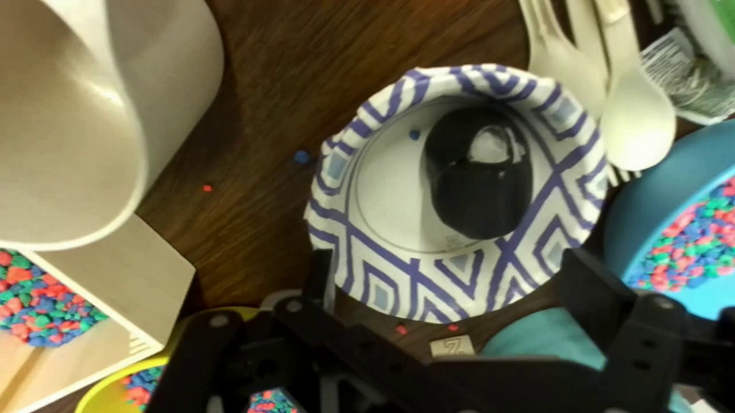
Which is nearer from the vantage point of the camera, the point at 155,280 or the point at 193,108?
the point at 193,108

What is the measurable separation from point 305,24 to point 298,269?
15.1 cm

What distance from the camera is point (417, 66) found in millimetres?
205

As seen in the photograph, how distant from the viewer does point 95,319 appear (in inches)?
10.76

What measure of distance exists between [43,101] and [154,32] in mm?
88

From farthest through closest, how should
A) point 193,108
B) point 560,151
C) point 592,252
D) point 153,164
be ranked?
1. point 592,252
2. point 560,151
3. point 193,108
4. point 153,164

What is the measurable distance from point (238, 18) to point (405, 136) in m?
0.097

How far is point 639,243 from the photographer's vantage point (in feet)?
0.670

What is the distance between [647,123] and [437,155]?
0.113 metres

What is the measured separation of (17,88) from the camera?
165 mm

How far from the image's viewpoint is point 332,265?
0.144 meters

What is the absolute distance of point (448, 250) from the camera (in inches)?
10.48

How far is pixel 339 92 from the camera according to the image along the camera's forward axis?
21.0cm

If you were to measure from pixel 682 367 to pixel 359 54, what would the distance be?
0.170 m

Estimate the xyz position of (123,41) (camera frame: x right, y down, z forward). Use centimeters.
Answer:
(-6.0, -4.1, 10.3)

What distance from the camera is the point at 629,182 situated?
247 mm

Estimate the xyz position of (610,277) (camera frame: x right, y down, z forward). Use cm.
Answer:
(7.5, 2.1, 13.1)

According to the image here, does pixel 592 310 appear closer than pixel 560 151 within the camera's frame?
Yes

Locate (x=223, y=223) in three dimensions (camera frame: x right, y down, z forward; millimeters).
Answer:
(-88, 8, 252)

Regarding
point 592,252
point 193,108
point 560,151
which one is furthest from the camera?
point 592,252

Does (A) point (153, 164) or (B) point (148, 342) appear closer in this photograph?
(A) point (153, 164)

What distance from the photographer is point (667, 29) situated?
19.9 cm

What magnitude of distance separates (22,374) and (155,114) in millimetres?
251
